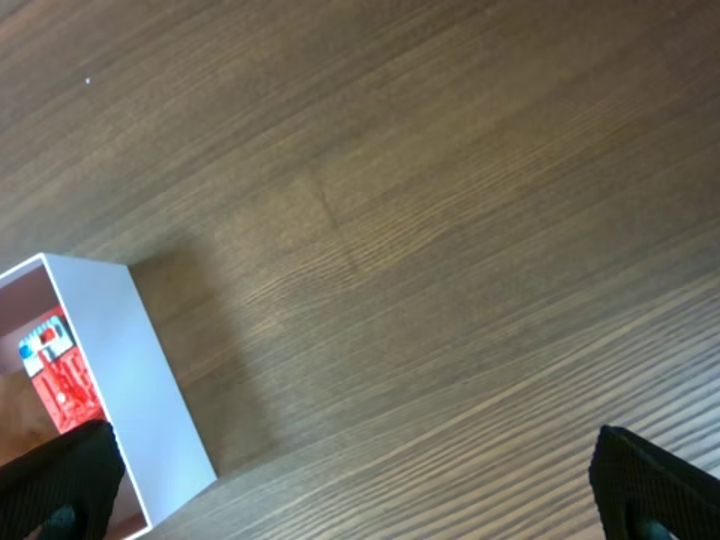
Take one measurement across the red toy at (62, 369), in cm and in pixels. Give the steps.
Physical size ≈ 3.9 cm
Endpoints: (33, 382), (83, 361)
Size in the image = sqrt((83 - 33)^2 + (382 - 361)^2) = 54 px
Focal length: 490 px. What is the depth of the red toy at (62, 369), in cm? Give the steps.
Depth = focal length * physical size / size in the image = 490 * 3.9 / 54 = 35.4 cm
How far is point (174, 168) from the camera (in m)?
0.41
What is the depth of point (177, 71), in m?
0.42
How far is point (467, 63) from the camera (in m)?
0.38
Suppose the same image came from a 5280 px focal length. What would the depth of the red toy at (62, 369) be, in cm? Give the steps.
Depth = focal length * physical size / size in the image = 5280 * 3.9 / 54 = 381.3 cm
